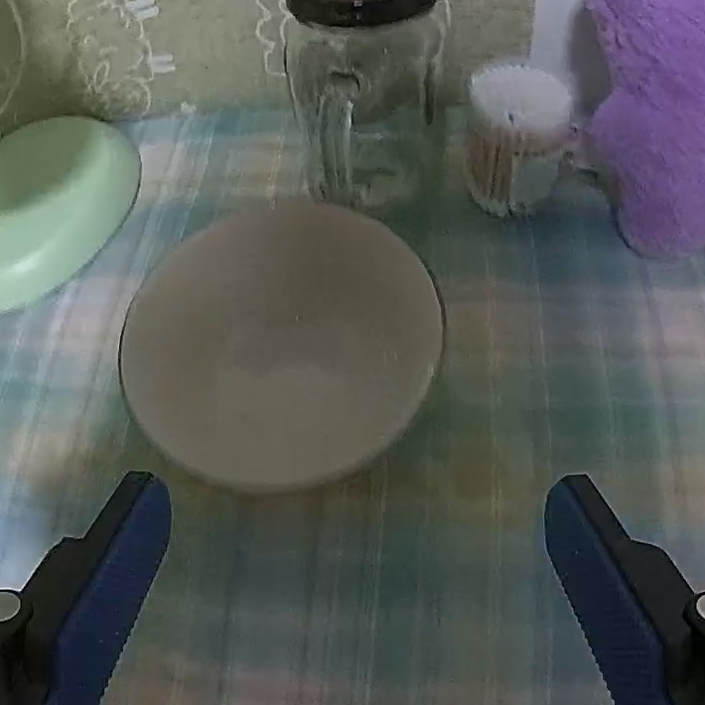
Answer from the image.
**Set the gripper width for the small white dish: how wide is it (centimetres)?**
12.4

